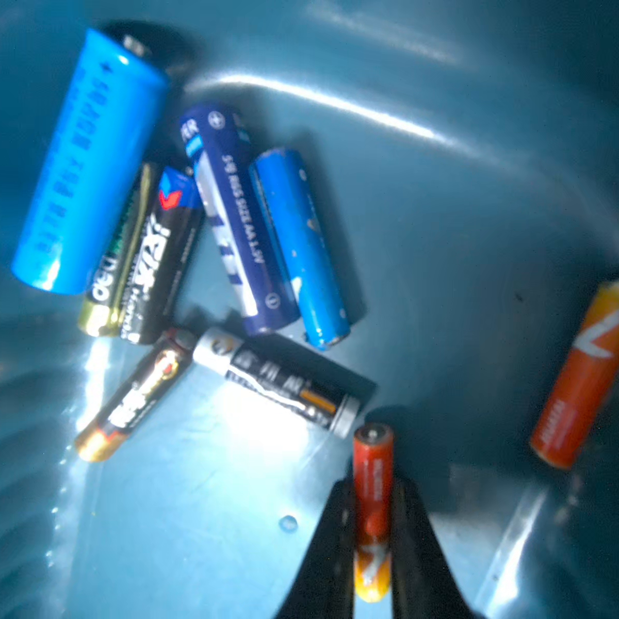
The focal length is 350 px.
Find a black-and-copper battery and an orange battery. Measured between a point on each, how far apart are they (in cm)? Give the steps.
Black-and-copper battery: pixel (167, 359), depth: about 8.8 cm
Orange battery: pixel (614, 316), depth: about 7.8 cm
Gap across the image: about 10.6 cm
Depth gap = 8.8 - 7.8 = 1.0 cm
Straight-line distance = sqrt(gap across the image^2 + depth gap^2) = sqrt(10.6^2 + 1.0^2) = 10.6 cm
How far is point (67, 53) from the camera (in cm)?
6.4
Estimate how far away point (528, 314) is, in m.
0.085
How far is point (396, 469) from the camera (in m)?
0.095
